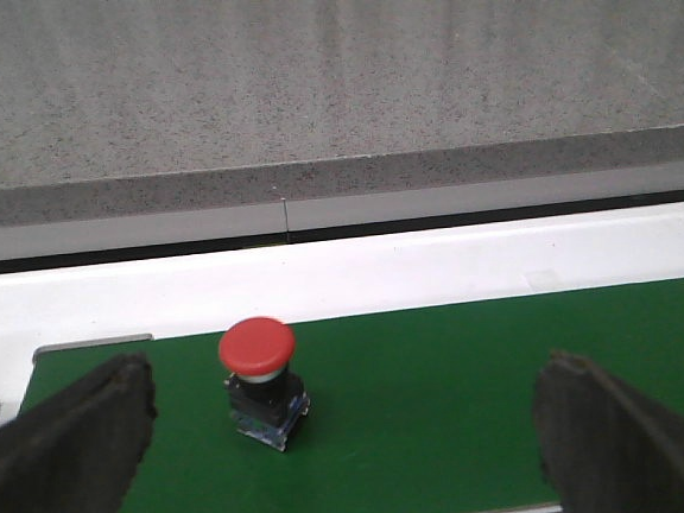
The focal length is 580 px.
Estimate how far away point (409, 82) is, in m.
0.614
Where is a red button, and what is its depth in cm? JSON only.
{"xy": [257, 347], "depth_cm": 28.2}
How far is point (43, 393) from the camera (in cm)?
36.7
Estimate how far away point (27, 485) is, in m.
0.070
